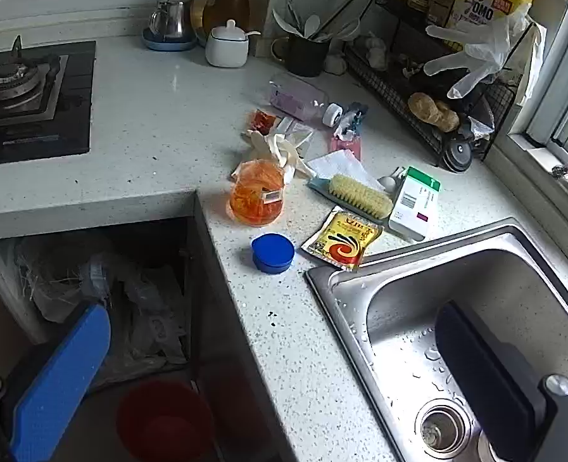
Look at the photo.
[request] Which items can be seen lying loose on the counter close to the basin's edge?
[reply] A blue lid, a transparent orange container, a yellow and red packet, a brush with pale yellow bristles, and a white and green carton can be seen there.
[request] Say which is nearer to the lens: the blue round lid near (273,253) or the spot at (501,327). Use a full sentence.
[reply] For the blue round lid near (273,253) versus the spot at (501,327), closer to the camera is the blue round lid near (273,253).
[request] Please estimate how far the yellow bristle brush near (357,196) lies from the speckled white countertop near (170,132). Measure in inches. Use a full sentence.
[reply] A straight line from the yellow bristle brush near (357,196) to the speckled white countertop near (170,132) would be 11.4 in long.
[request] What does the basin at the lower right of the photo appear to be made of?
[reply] It appears to be made of stainless steel.
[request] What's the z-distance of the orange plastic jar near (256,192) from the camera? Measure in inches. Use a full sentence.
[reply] From the viewpoint of this photo, the orange plastic jar near (256,192) is 16.5 in away.
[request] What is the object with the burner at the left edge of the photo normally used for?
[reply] It is normally used for cooking food over a flame.
